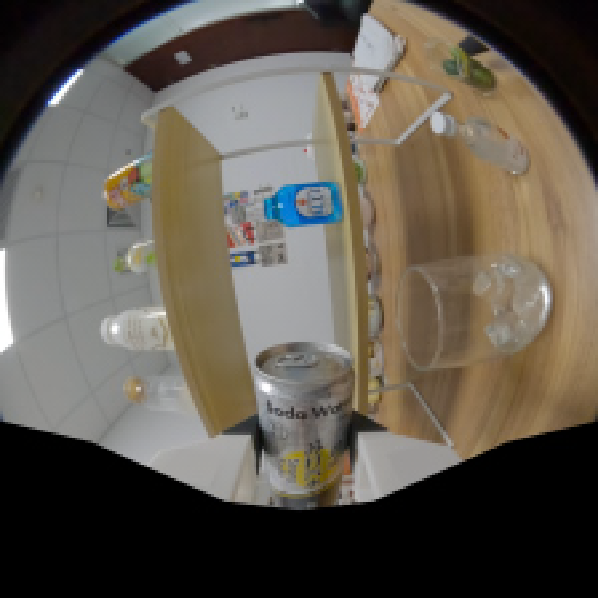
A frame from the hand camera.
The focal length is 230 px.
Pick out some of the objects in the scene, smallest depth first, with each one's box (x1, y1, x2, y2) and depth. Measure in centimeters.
1. clear glass with ice: [395, 254, 553, 371]; 9.3 cm
2. blue bottle: [264, 182, 342, 227]; 18.1 cm
3. white bottle: [125, 240, 155, 275]; 19.9 cm
4. white bottle: [101, 307, 174, 350]; 21.3 cm
5. wooden shelf: [152, 75, 368, 435]; 22.5 cm
6. white bottle: [123, 376, 198, 416]; 23.7 cm

